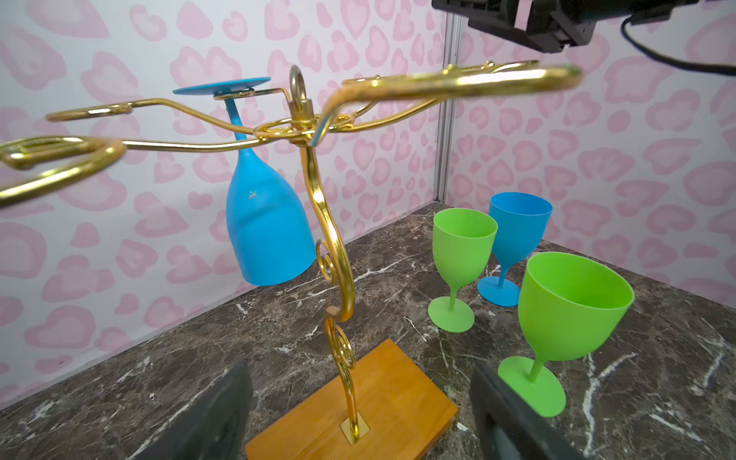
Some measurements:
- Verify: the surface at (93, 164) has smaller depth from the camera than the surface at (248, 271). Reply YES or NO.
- YES.
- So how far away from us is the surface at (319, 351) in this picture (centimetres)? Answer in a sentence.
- I'd say 39.8 cm.
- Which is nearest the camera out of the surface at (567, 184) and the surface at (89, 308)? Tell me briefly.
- Closer: the surface at (89, 308)
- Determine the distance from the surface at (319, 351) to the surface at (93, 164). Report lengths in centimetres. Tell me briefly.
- approx 38.5 cm
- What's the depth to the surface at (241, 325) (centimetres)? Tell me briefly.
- Somewhere near 45.1 cm.
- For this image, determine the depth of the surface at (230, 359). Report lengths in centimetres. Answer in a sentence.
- I'd say 39.6 cm.
